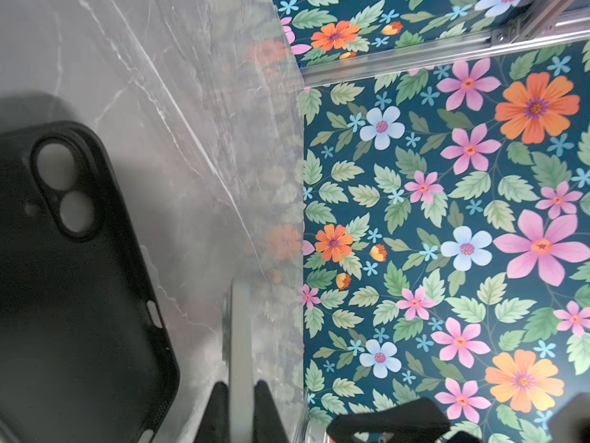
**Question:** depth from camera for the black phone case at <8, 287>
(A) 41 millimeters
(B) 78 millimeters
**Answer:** (B) 78 millimeters

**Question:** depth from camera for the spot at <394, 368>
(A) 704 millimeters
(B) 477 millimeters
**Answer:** (A) 704 millimeters

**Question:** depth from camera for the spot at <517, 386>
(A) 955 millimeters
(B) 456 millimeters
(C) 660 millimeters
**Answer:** (C) 660 millimeters

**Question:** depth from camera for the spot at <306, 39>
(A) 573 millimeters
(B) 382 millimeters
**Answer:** (A) 573 millimeters

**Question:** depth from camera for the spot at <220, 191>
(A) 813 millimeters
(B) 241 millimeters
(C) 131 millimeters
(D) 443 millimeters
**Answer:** (B) 241 millimeters

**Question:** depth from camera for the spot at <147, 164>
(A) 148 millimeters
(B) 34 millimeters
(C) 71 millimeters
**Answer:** (A) 148 millimeters

